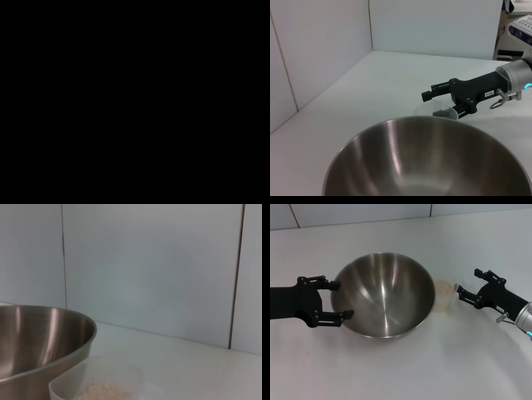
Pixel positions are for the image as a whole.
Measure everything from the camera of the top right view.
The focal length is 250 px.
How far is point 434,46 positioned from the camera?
809 millimetres

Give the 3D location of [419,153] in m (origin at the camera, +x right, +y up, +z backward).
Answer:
(0.033, -0.084, -0.381)

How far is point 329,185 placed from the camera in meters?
0.272

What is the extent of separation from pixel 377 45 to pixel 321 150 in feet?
1.678

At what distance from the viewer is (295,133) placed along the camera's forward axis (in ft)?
1.597

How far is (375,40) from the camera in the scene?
86.1cm

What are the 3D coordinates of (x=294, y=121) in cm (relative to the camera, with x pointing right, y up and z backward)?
(-21.4, -4.7, -52.1)

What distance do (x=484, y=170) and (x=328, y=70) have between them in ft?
1.486

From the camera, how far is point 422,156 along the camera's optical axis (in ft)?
1.250

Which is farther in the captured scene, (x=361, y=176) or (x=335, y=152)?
(x=335, y=152)

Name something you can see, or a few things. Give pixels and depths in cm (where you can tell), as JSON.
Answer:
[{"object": "bowl", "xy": [434, 159], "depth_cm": 37.9}, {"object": "cup", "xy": [435, 111]}]

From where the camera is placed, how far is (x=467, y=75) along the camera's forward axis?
2.212 ft

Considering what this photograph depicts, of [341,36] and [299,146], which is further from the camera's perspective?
[341,36]

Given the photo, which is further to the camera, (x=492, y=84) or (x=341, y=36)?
(x=341, y=36)

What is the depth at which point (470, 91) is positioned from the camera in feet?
1.448

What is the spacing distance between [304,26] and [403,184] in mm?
384

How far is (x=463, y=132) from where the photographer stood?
35.8 centimetres

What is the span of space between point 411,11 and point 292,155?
0.552 meters
